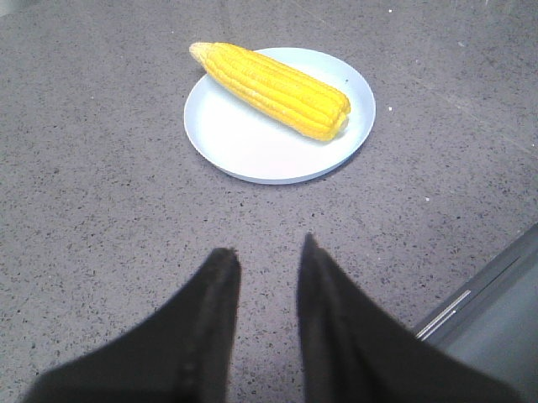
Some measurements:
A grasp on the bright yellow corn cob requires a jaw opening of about 0.048 m.
